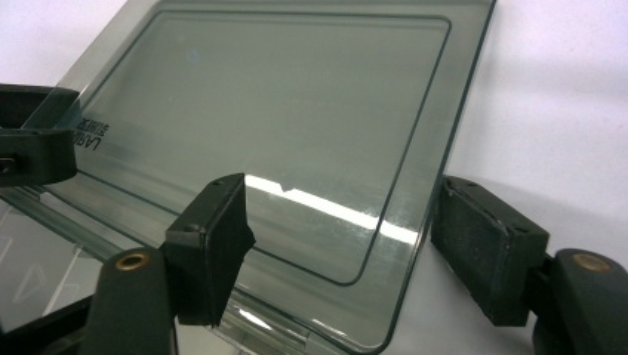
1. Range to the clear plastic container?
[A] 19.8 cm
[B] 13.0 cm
B
